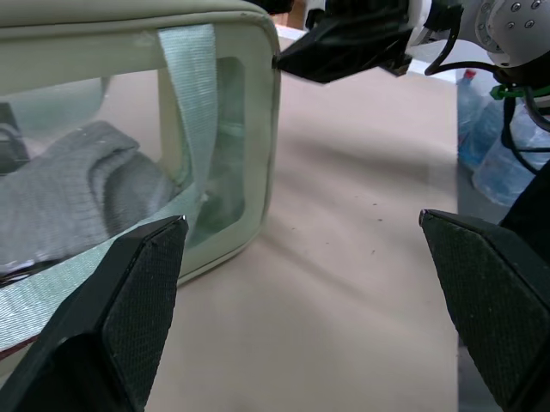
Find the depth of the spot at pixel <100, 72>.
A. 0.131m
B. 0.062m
A
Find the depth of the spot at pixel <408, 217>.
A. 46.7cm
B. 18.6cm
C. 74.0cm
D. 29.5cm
D
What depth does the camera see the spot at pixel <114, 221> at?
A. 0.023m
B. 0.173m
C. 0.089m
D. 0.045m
B
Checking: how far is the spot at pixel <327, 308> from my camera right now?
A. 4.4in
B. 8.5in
B
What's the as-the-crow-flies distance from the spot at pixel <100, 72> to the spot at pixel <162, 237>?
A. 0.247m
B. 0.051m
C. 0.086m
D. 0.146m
C
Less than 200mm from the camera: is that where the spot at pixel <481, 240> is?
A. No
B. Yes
B
